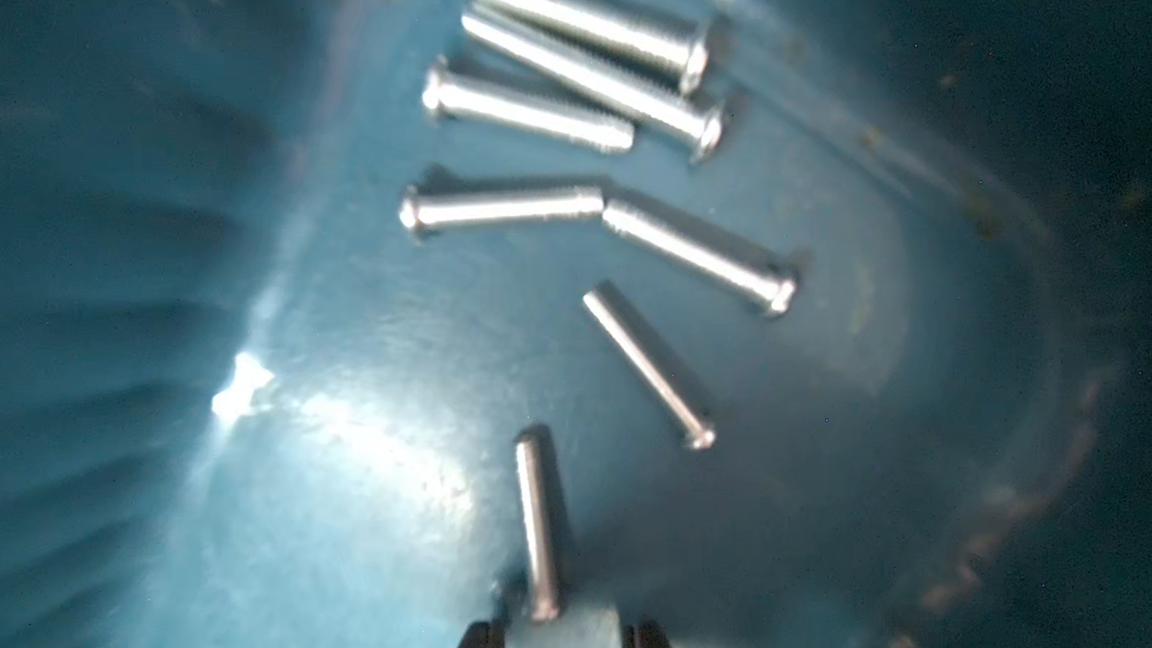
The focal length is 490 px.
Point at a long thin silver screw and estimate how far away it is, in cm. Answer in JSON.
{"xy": [589, 74], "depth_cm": 7.7}
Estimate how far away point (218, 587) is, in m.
0.105
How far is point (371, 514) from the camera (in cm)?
9.9
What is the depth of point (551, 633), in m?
0.103
